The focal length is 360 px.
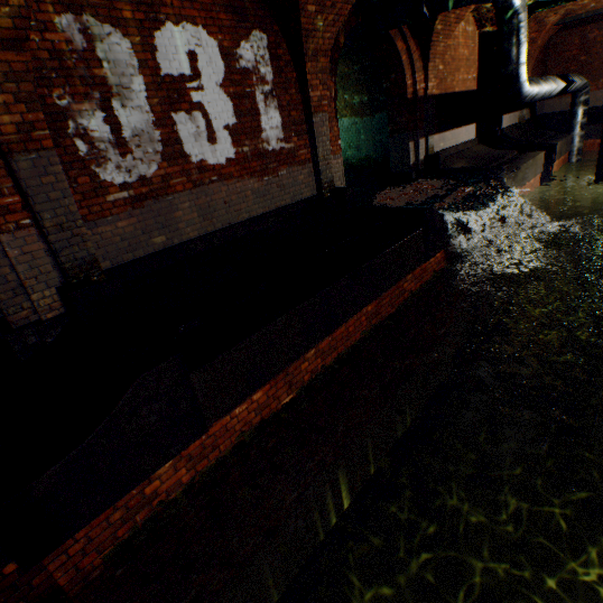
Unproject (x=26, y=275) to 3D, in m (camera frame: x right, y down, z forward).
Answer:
(-3.24, -0.32, 4.30)

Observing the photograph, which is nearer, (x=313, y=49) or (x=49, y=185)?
(x=49, y=185)

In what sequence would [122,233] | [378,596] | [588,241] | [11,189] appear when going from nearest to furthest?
[11,189]
[122,233]
[378,596]
[588,241]

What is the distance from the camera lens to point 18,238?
4.18 meters

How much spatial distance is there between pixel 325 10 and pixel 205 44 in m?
2.33

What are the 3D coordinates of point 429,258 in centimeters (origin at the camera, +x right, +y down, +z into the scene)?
(255, -86, 702)

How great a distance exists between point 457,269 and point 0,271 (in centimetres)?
886

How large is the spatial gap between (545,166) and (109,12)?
1410cm

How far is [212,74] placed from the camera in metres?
5.54

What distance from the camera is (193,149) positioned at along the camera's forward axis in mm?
5560

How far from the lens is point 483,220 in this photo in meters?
9.16

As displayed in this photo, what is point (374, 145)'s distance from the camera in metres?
11.7

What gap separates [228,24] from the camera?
5563 millimetres

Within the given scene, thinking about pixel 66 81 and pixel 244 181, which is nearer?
pixel 66 81

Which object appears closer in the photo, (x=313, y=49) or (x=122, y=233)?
(x=122, y=233)

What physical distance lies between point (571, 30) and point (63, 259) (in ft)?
82.2

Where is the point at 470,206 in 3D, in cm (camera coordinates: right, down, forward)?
(435, -244, 905)

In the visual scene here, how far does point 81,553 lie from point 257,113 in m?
6.39

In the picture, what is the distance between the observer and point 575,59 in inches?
705

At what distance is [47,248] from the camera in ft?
14.7

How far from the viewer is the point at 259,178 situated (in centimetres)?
657

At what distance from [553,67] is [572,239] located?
9.85 m

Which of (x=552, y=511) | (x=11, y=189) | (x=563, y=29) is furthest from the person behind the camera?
(x=563, y=29)
